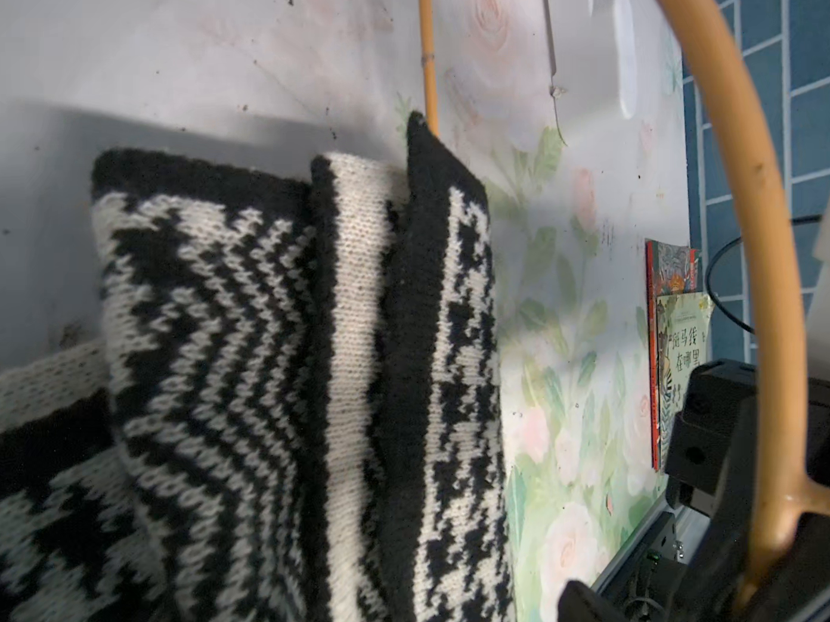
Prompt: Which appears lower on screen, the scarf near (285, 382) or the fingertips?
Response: The fingertips are lower in the shot.

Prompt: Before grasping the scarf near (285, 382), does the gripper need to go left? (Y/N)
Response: Y.

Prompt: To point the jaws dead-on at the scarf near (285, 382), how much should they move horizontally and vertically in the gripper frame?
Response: Go 2.4 cm to the left and 3.6 cm up.

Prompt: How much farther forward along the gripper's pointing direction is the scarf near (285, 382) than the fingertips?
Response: 2.9 cm from the fingertips.

